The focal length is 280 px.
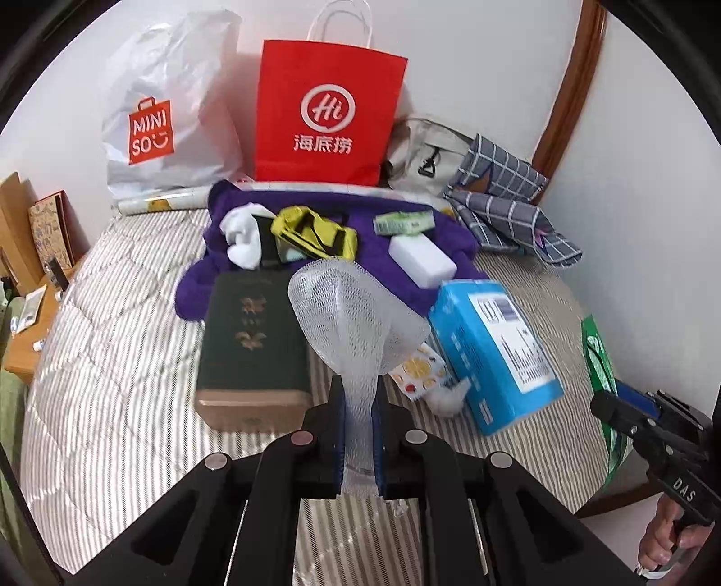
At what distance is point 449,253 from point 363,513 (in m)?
0.336

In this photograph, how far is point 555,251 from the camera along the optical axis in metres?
0.428

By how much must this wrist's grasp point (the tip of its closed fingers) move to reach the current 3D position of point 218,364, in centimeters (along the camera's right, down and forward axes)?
(-9.1, -0.1, 3.6)

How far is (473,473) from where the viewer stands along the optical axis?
0.066m

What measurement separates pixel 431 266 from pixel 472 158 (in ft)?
0.917

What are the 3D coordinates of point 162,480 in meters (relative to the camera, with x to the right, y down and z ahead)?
(-0.155, 0.134, 0.151)

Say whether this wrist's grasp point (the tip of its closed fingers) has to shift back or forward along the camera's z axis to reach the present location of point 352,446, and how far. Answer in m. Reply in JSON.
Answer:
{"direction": "back", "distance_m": 0.022}

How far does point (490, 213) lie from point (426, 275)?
0.197 m

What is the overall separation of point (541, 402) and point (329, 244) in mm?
281

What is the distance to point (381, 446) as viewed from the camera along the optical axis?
7.8cm

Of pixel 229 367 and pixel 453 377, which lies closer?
pixel 229 367

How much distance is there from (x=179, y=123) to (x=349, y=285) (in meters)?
0.381

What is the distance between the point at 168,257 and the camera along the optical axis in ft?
0.987

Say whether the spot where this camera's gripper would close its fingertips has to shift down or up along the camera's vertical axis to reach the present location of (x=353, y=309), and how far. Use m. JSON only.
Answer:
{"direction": "up", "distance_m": 0.037}

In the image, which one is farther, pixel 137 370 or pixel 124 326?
pixel 124 326

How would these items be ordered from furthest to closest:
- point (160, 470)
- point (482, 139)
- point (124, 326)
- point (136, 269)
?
1. point (482, 139)
2. point (136, 269)
3. point (124, 326)
4. point (160, 470)

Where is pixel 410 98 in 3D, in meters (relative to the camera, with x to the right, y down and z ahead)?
(0.114, -0.454, 0.447)

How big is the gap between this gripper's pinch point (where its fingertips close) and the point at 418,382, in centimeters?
13.0

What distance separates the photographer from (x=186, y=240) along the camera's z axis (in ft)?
1.069

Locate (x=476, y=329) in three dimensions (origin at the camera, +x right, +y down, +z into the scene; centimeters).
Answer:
(11.3, 1.5, 24.3)

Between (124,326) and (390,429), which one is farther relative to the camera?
(124,326)

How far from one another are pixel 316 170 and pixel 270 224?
207 mm

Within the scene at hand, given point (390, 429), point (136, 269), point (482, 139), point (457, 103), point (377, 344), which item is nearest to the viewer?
point (390, 429)

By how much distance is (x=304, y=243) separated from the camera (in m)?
0.297

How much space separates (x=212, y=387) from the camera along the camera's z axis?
155 mm

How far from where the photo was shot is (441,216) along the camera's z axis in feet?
1.369

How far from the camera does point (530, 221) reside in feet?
1.105
